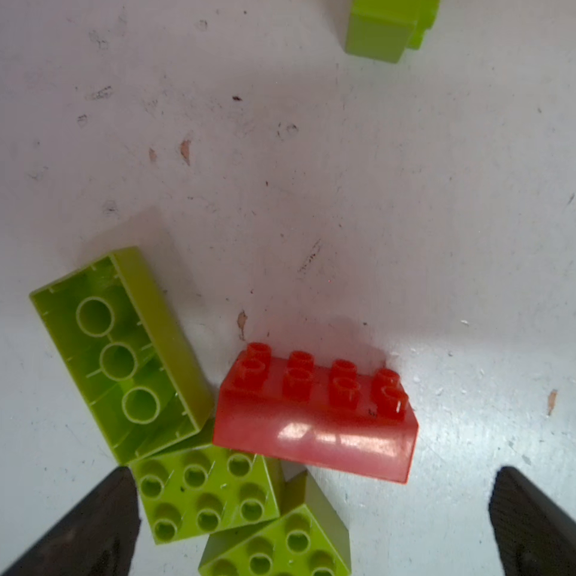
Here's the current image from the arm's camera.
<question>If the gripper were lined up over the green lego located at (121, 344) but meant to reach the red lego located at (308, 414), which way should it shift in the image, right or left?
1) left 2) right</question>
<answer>2</answer>
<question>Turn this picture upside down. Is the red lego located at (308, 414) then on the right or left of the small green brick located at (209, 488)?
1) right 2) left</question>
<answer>2</answer>
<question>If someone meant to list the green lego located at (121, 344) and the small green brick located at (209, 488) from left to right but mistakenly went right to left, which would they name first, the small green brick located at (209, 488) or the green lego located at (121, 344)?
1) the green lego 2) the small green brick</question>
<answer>2</answer>
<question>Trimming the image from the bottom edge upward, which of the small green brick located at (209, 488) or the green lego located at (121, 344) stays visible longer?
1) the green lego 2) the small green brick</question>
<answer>1</answer>
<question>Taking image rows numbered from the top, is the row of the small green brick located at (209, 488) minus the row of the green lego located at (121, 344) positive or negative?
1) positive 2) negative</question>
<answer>1</answer>
